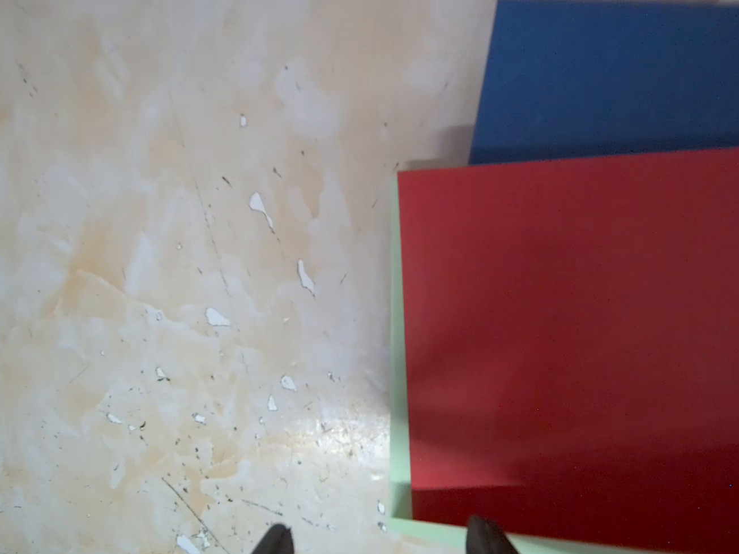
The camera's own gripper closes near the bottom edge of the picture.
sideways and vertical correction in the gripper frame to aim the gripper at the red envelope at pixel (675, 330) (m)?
Right 0.065 m; up 0.049 m
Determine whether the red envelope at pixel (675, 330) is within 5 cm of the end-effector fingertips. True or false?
False
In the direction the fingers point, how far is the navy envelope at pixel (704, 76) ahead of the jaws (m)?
Approximately 0.031 m
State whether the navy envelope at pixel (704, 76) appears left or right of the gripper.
Right
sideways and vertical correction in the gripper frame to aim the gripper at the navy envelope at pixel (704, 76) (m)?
Right 0.067 m; up 0.096 m
